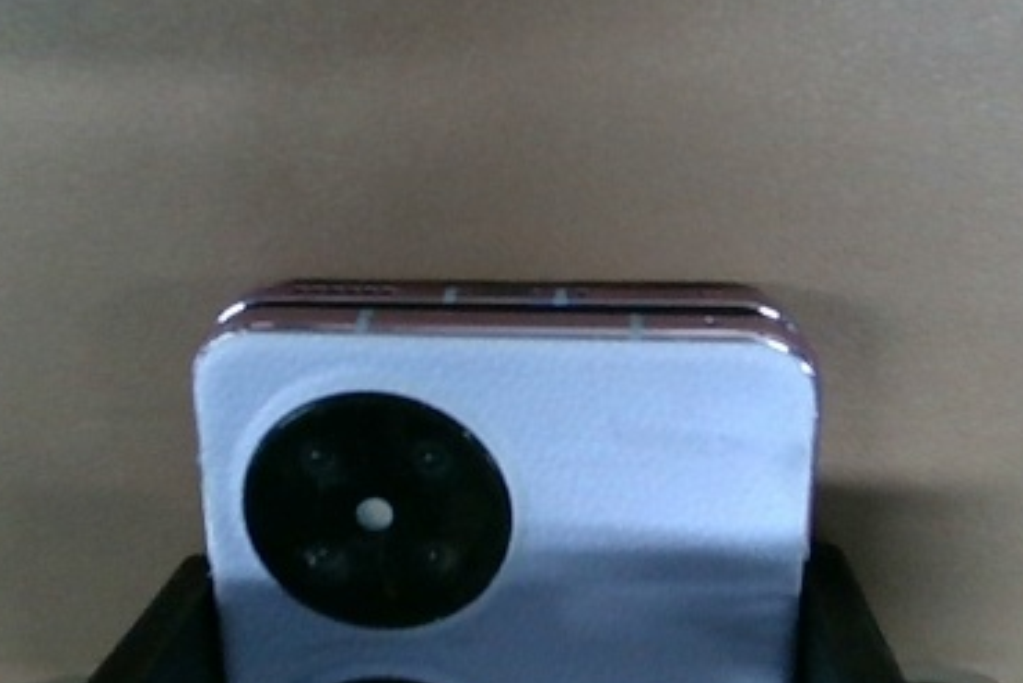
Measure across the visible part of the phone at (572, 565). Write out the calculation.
Physical size: about 7.3 cm
Opposite edges: (214, 565), (803, 565)
Size in the image = 803 - 214 = 589 px
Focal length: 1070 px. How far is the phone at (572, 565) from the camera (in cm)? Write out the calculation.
Distance from the camera = focal length * physical size / size in the image = 1070 * 7.3 / 589 = 13.3 cm
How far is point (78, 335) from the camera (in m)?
0.137
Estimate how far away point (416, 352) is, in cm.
12.4
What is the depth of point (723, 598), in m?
0.131
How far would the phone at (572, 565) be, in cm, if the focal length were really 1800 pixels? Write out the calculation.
Distance from the camera = focal length * physical size / size in the image = 1800 * 7.3 / 589 = 22.3 cm
